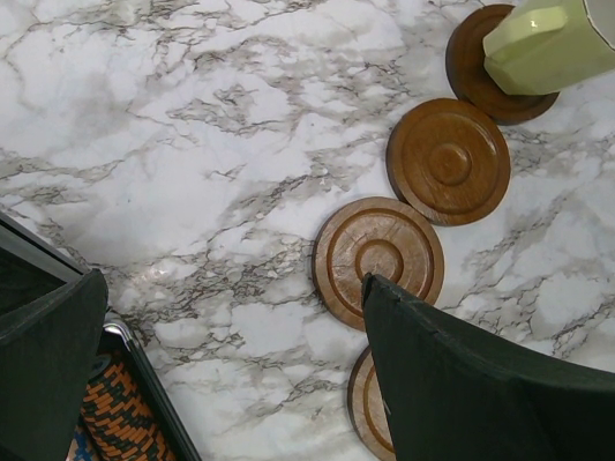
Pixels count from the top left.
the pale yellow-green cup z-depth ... 12.2 inches
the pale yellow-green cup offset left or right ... Right by 8.6 inches
